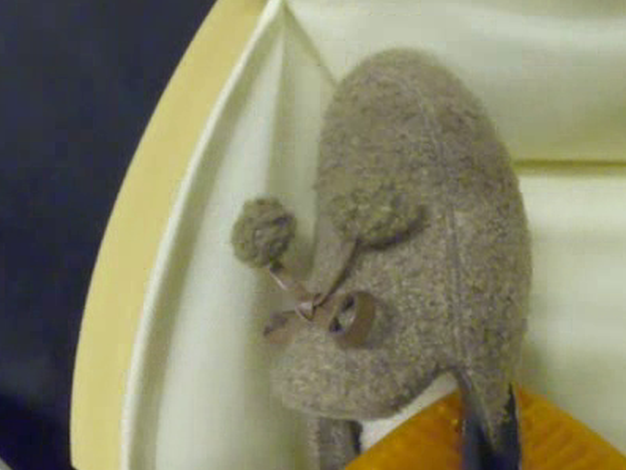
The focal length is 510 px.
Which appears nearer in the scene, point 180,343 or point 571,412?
point 180,343

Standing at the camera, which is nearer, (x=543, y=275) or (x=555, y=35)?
(x=555, y=35)

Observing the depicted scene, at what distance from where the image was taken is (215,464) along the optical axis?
141 millimetres

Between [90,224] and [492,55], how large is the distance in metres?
0.832

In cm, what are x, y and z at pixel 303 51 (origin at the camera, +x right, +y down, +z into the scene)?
(-0.7, -7.4, 17.3)

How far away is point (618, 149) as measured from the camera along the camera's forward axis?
0.620 ft

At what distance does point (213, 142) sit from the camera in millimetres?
148

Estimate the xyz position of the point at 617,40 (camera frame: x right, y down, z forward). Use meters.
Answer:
(0.089, -0.068, 0.122)

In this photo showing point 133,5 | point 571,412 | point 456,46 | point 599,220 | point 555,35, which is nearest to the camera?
point 555,35

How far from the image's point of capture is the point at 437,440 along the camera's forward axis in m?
0.112

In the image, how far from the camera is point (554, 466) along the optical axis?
92mm

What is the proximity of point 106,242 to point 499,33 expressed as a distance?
321 mm

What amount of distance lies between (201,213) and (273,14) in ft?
0.253

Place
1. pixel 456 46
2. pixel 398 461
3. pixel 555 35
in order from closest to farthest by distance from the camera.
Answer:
pixel 398 461 < pixel 555 35 < pixel 456 46

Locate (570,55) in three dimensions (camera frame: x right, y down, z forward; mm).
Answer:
(79, -66, 137)

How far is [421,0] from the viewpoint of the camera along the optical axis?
136mm

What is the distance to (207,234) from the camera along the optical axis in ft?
0.488

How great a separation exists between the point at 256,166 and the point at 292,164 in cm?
1.8

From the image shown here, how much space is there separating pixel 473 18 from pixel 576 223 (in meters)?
0.132

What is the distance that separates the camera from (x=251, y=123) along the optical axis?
0.524 ft

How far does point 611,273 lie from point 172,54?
82.5 centimetres

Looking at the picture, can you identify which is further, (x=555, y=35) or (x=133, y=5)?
(x=133, y=5)

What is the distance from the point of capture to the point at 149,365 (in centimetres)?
12.8
